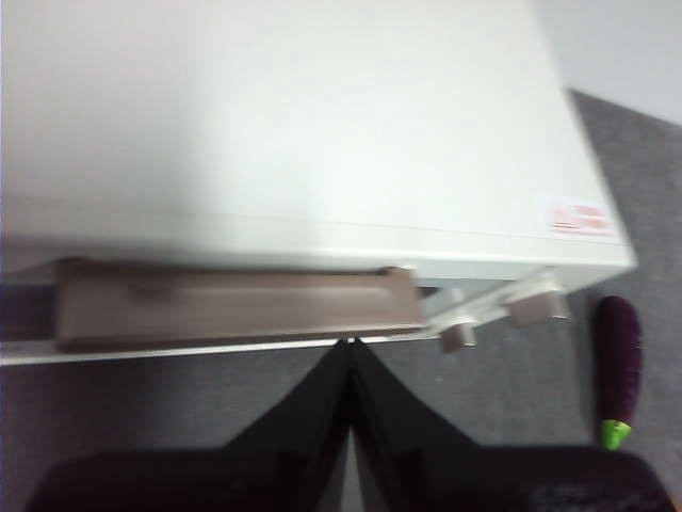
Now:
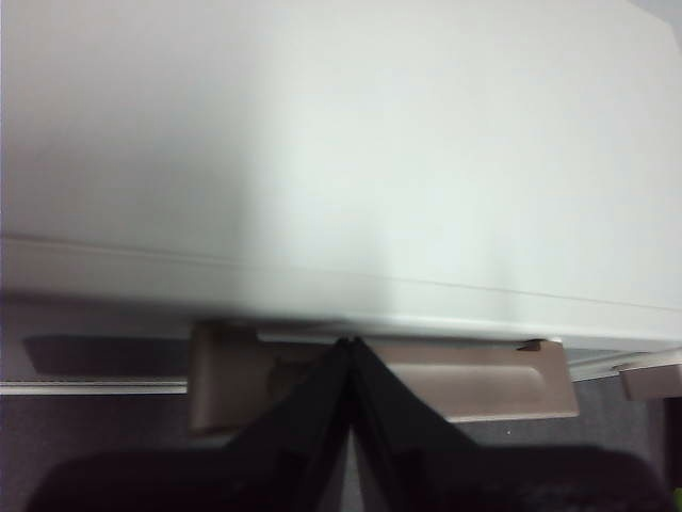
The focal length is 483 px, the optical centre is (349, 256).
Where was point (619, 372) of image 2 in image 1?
[506, 306]
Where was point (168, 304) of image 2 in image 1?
[18, 239]
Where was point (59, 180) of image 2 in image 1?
out of view
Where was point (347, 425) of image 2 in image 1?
on the gripper
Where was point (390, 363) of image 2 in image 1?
[237, 285]
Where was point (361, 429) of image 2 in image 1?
on the gripper
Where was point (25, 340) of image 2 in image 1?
out of view
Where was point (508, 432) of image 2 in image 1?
[435, 379]
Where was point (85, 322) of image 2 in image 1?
out of view
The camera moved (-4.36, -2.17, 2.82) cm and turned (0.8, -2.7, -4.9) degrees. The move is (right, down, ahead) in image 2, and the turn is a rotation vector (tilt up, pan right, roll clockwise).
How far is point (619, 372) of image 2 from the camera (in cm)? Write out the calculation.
Same point in image 1: (506, 306)
Lens distortion: small
Without the rotation = (506, 306) rotated by (-0.8, 2.7, 4.9) degrees = (527, 328)
Parallax in x = 527 - 619 = -92 px
Pixels from centre = 527 - 349 = 178 px
Depth = (focal length * move right - pixels from centre * move ahead) / parallax = (483 * (-4.36) - 178 * 2.82) / (-92) = (-2105.88 - 501.96) / (-92) = -2607.84 / (-92) = 28.3 cm
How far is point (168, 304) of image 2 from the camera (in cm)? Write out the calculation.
Same point in image 1: (18, 239)
Lens distortion: small
Without the rotation = (18, 239) rotated by (-0.8, 2.7, 4.9) degrees = (53, 220)
Parallax in x = 53 - 168 = -115 px
Pixels from centre = 53 - 349 = -296 px
Depth = (focal length * move right - pixels from centre * move ahead) / parallax = (483 * (-4.36) - (-296) * 2.82) / (-115) = (-2105.88 - (-834.72)) / (-115) = -1271.16 / (-115) = 11.1 cm
